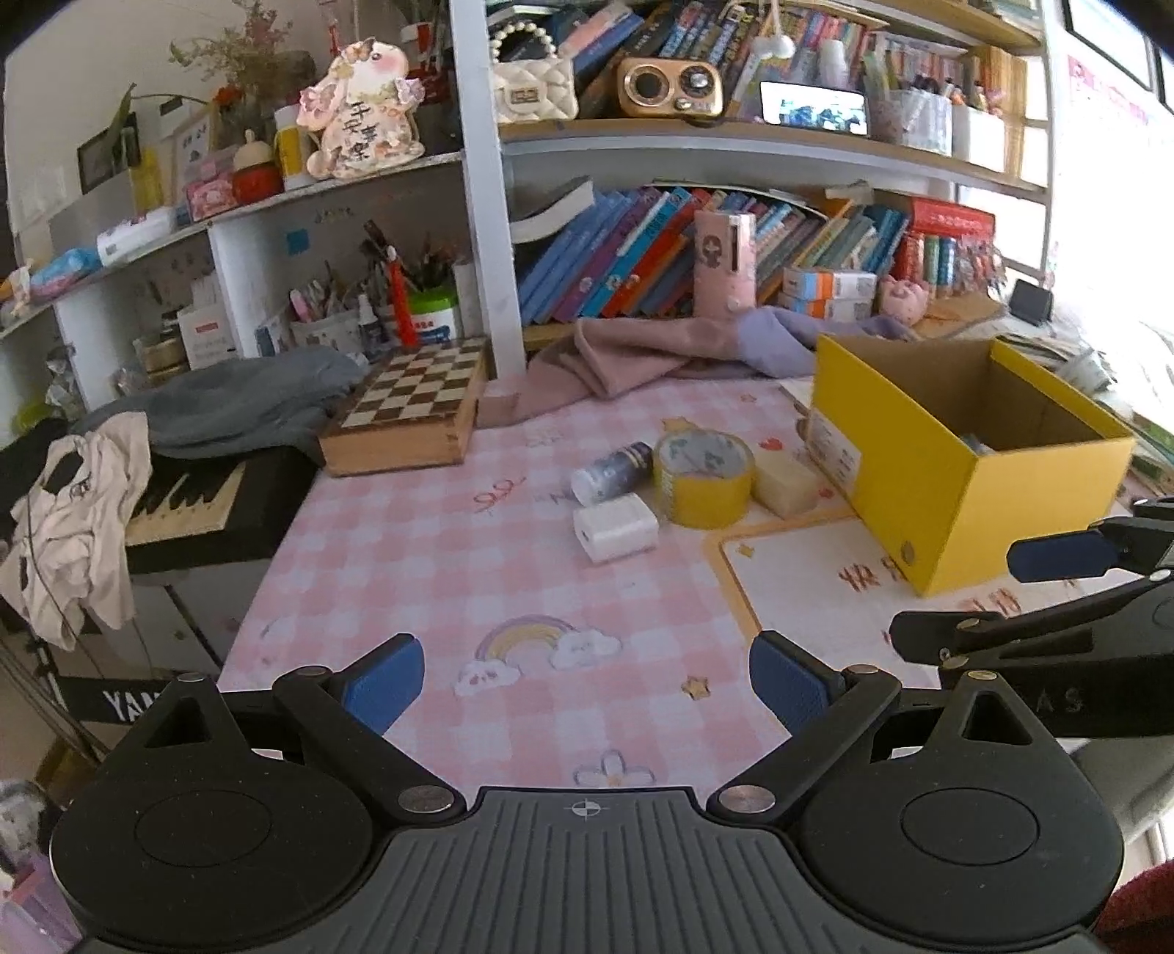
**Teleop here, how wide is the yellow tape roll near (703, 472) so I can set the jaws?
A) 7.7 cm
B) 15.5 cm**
A

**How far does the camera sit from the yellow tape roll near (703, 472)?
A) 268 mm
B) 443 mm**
B

